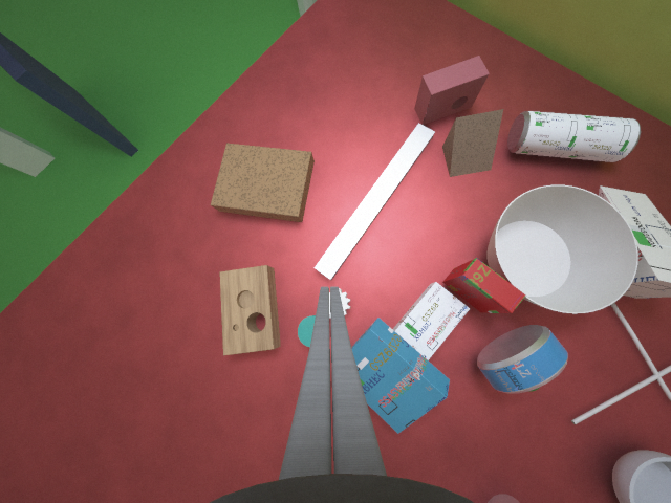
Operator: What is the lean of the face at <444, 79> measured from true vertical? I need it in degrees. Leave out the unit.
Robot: 90
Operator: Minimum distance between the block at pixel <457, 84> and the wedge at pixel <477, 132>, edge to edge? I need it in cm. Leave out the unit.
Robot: 4
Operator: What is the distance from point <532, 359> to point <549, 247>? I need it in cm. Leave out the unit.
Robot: 17
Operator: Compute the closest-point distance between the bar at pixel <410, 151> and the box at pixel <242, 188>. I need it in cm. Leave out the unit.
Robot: 6
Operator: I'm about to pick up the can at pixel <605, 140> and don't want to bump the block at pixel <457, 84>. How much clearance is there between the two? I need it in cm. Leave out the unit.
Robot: 6
